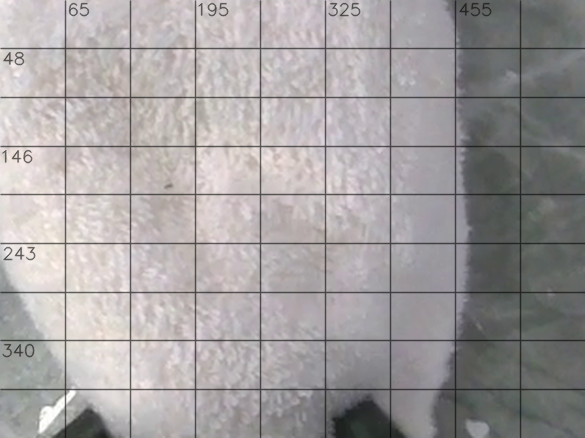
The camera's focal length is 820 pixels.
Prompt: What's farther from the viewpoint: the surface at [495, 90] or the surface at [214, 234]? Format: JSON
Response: {"answer": "surface at [495, 90]"}

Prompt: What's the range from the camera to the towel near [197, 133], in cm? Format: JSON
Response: {"answer_cm": 11.8}

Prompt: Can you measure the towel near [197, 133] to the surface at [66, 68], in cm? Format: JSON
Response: {"answer_cm": 2.1}

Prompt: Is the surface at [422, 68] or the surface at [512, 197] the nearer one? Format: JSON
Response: {"answer": "surface at [422, 68]"}

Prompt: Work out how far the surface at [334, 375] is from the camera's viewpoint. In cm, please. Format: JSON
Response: {"answer_cm": 11.5}

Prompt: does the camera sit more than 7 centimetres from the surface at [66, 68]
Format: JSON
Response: {"answer": true}

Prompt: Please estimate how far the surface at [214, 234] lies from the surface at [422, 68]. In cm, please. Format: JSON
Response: {"answer_cm": 4.2}

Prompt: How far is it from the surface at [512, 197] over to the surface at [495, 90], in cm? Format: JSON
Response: {"answer_cm": 2.1}

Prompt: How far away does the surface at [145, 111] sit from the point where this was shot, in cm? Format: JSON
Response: {"answer_cm": 11.8}

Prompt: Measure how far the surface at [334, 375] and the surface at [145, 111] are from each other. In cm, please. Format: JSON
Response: {"answer_cm": 4.6}

